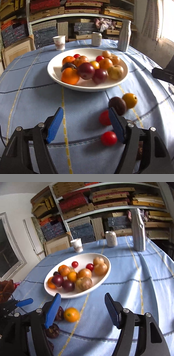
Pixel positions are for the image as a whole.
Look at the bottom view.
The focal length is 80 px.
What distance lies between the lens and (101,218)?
3.726ft

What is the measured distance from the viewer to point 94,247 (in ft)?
1.79

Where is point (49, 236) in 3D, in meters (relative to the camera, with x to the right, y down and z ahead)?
(-0.791, -0.713, 1.514)

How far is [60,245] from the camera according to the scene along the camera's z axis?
140.7cm

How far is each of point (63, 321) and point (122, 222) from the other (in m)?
1.37

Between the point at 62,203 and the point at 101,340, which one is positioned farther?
the point at 62,203

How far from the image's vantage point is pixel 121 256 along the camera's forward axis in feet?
1.15

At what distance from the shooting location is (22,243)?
1098 mm

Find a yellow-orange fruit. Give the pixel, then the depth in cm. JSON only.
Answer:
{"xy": [71, 314], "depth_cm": 15.5}

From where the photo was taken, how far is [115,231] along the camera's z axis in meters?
1.14

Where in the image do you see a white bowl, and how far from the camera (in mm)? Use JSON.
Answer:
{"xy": [85, 258], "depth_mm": 387}

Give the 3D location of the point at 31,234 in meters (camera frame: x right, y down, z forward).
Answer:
(-1.061, -0.696, 1.250)

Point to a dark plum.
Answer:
(59,313)

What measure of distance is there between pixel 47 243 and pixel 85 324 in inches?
64.59

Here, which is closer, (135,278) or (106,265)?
(135,278)

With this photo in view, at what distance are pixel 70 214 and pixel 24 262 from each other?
1.17 metres

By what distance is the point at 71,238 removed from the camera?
52.66 inches

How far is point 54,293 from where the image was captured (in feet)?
0.77

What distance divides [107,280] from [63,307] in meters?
0.16

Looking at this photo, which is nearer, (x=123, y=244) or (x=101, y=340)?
(x=101, y=340)
